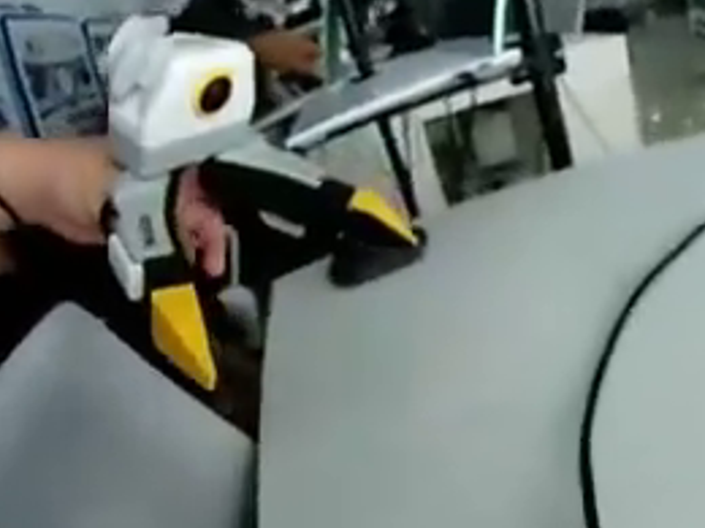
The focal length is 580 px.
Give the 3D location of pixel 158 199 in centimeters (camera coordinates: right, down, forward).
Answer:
(-9.6, -3.4, 26.7)

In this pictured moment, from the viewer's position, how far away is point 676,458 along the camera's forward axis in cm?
22.6

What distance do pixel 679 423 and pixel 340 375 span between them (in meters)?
0.243

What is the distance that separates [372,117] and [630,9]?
5025mm

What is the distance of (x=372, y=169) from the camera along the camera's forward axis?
179.5 centimetres

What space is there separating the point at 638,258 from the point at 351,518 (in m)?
0.289

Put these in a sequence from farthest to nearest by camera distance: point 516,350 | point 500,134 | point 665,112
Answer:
point 665,112 > point 500,134 > point 516,350

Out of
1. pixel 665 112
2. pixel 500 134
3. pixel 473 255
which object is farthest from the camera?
pixel 665 112

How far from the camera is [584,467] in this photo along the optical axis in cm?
23.9

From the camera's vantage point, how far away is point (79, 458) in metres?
0.293

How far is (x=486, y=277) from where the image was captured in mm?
461

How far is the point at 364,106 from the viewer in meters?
0.596

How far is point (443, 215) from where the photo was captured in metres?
0.630

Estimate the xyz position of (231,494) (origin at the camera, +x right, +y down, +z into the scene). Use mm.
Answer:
(-86, 140, 347)

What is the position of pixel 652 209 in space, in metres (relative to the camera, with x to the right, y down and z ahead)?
(0.267, -0.057, 0.472)

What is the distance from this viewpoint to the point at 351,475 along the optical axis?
31.5 cm

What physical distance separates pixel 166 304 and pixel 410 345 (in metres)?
0.214

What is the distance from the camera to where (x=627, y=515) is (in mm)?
212

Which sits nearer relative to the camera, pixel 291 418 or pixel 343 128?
pixel 291 418

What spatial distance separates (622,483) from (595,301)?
169 mm

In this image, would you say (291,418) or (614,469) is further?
(291,418)

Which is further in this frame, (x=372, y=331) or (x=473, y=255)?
(x=473, y=255)

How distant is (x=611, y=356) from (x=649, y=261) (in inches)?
4.98
